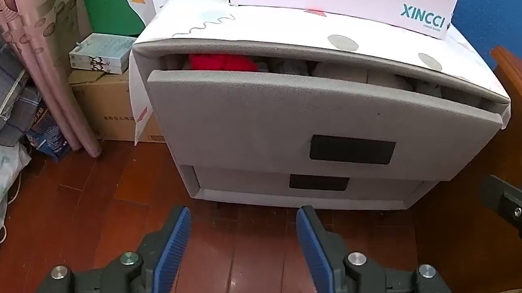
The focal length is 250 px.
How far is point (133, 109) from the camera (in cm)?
31.9
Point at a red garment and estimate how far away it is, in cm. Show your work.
Position in the image: (200, 61)
Edge pixels: (190, 61), (255, 63)
Apparent size = sqrt((255 - 190)^2 + (63 - 61)^2) = 65 px
Physical size: about 6.5 cm
Distance from the camera = focal length * physical size / apparent size = 250 * 6.5 / 65 = 25.0 cm
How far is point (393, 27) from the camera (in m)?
0.245
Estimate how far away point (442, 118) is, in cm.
20.9
